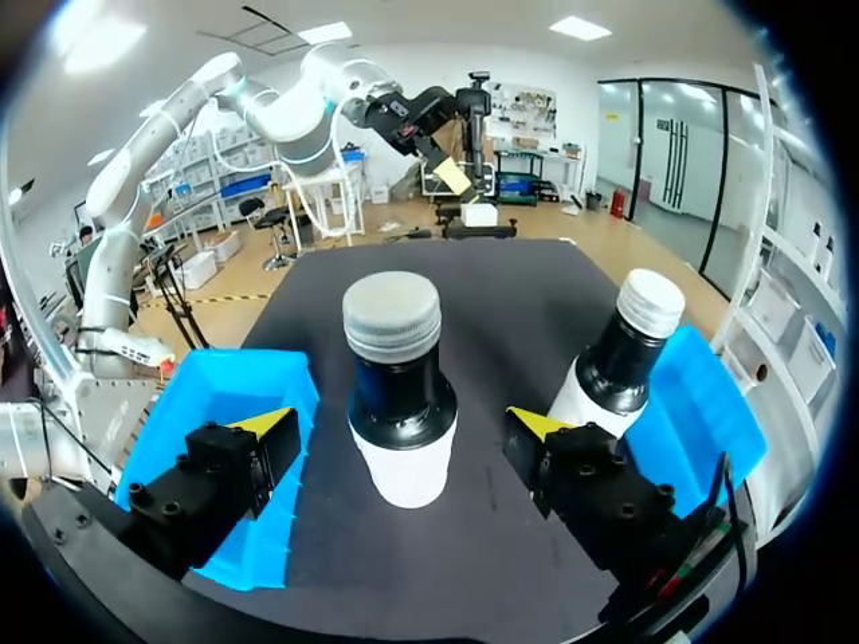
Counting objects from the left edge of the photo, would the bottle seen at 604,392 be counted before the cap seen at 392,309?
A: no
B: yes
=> A
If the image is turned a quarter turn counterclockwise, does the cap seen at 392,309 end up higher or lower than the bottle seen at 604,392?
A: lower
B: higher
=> A
